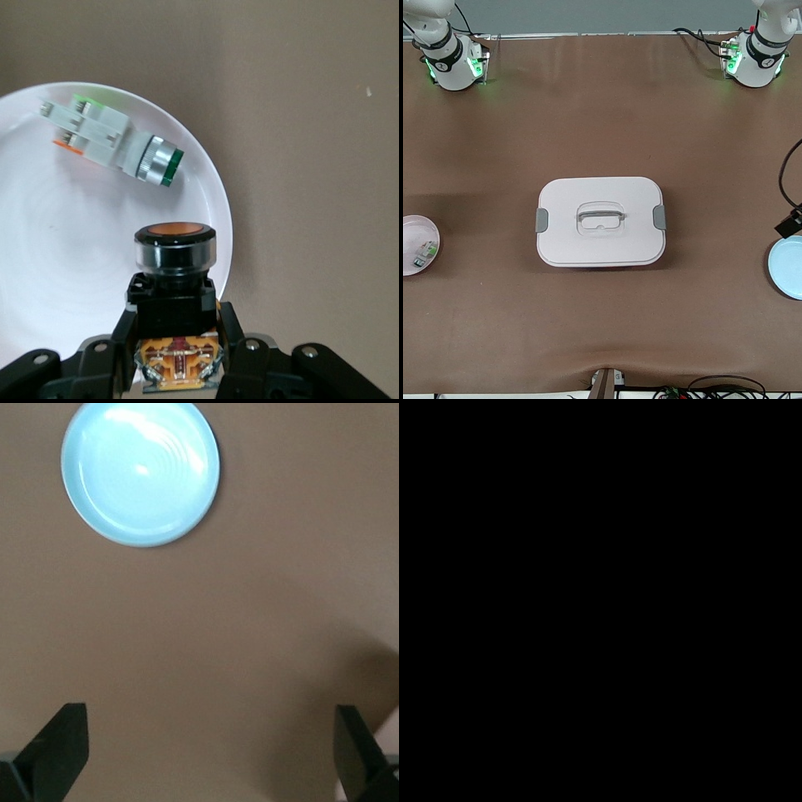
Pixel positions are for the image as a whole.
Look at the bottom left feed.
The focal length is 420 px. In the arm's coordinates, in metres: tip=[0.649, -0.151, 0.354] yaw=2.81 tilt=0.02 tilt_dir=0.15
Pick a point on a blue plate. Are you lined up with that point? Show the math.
Blue plate: at (142, 462)
Going straight down, the gripper lands at: (235, 591)
Error right in the image ≈ -0.107 m
Error up in the image ≈ 0.158 m
Image right, in the arm's axes = (cos(yaw), sin(yaw)) = (cos(2.81), sin(2.81)) = (-0.946, 0.326)
Image up, in the arm's axes = (-sin(yaw), cos(yaw)) = (-0.326, -0.946)
Move = error right * image right + error up * image up = -0.107 * (-0.946, 0.326) + 0.158 * (-0.326, -0.946) = (0.050, -0.184) m
Goal = tip + move = (0.649, -0.151) + (0.050, -0.184) = (0.699, -0.335) m
Length of the move = sqrt(0.050^2 + (-0.184)^2) = 0.191 m
Lined up (within 0.02 m)? 0.191 >= 0.02, so no
